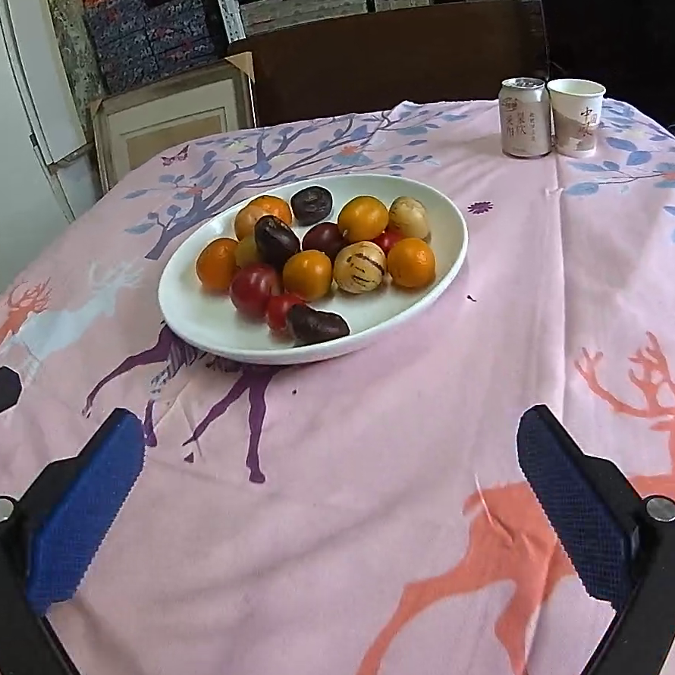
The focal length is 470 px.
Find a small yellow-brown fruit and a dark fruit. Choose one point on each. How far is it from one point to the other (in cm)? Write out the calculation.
Small yellow-brown fruit: at (361, 261), depth ~ 33.5 cm
Dark fruit: at (311, 326), depth ~ 29.0 cm
Gap in the image plane ~ 5.4 cm
Depth gap = 33.5 - 29.0 = 4.5 cm
Total distance = sqrt(gap in the image plane**2 + depth gap**2) = sqrt(5.4**2 + 4.5**2) = 7.0 cm
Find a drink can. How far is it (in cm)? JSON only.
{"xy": [525, 97], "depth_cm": 48.1}
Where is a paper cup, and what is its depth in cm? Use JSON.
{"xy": [576, 100], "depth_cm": 45.0}
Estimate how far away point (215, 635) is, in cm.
16.6
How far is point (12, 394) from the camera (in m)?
0.17
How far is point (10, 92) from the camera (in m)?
1.18
